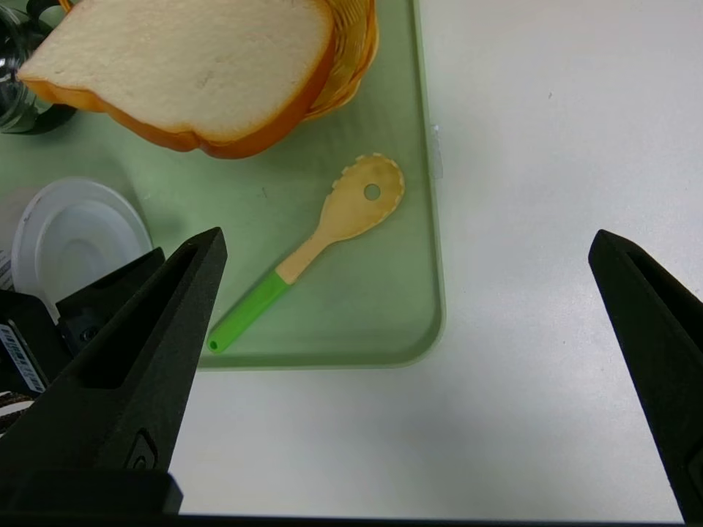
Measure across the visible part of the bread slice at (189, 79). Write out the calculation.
Real span: about 14.8 cm
Edge pixels: (20, 79), (326, 79)
Span in the image = 326 - 20 = 306 px
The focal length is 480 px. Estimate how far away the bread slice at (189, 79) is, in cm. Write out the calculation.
Distance from the camera = focal length * real span / span in the image = 480 * 14.8 / 306 = 23.2 cm
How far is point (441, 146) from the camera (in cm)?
27.4
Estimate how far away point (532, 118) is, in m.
0.261
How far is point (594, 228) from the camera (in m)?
0.262
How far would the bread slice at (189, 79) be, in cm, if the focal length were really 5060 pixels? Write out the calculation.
Distance from the camera = focal length * real span / span in the image = 5060 * 14.8 / 306 = 244.7 cm
